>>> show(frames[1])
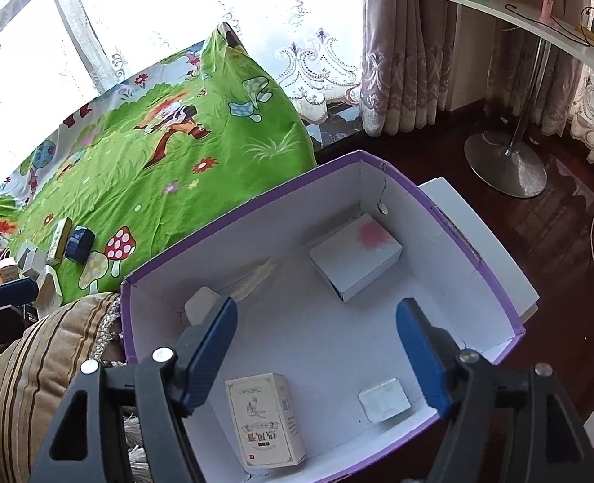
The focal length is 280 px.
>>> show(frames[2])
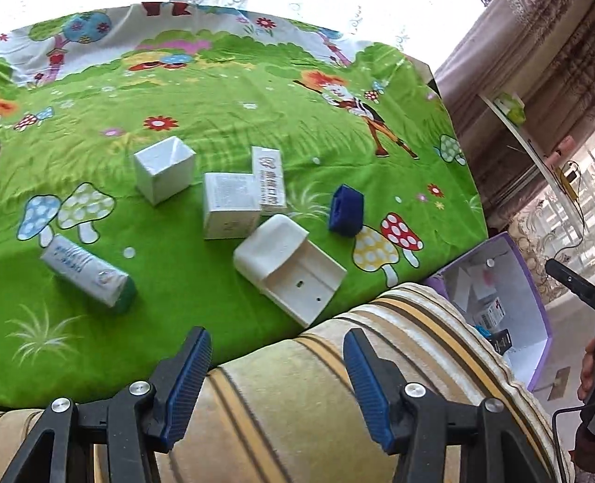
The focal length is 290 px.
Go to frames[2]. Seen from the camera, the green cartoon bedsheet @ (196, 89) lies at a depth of 34.4 cm.
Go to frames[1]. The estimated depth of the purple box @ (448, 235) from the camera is 21.5 cm.
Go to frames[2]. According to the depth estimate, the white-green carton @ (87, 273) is 15.1 cm from the camera.
